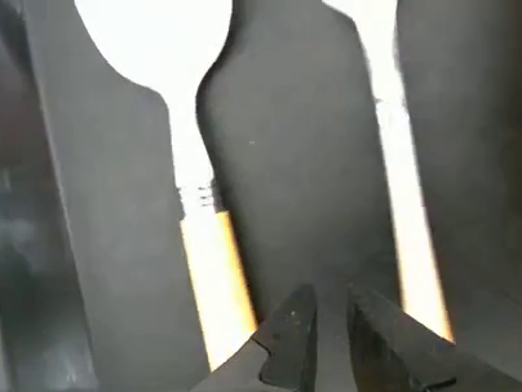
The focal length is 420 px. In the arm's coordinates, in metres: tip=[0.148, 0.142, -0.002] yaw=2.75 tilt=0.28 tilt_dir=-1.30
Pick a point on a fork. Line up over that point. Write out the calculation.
Fork: at (380, 105)
Going straight down, the gripper lands at: (337, 293)
Gap right in the picture ≈ 0.011 m
Gap up in the picture ≈ 0.052 m
Picture right, in the arm's axes = (cos(yaw), sin(yaw)) = (cos(2.75), sin(2.75)) = (-0.924, 0.382)
Picture up, in the arm's axes = (-sin(yaw), cos(yaw)) = (-0.382, -0.924)
Move = gap right × picture right + gap up × picture up = 0.011 × (-0.924, 0.382) + 0.052 × (-0.382, -0.924) = (-0.030, -0.044) m
Target = tip + move = (0.148, 0.142) + (-0.030, -0.044) = (0.118, 0.098) m
Length of the move = √((-0.030)² + (-0.044)²) = 0.053 m
Lined up already (within 0.02 m)? 0.053 ≥ 0.02, so no
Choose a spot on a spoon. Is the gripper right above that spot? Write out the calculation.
Spoon: at (156, 47)
Going straight down, the gripper lands at: (337, 293)
Gap right in the picture ≈ -0.053 m
Gap up in the picture ≈ 0.072 m
Picture right, in the arm's axes = (cos(yaw), sin(yaw)) = (cos(2.75), sin(2.75)) = (-0.924, 0.382)
Picture up, in the arm's axes = (-sin(yaw), cos(yaw)) = (-0.382, -0.924)
Move = gap right × picture right + gap up × picture up = -0.053 × (-0.924, 0.382) + 0.072 × (-0.382, -0.924) = (0.021, -0.087) m
Target = tip + move = (0.148, 0.142) + (0.021, -0.087) = (0.169, 0.055) m
Length of the move = √(0.021² + (-0.087)²) = 0.089 m
Lined up (within 0.02 m)? 0.089 ≥ 0.02, so no
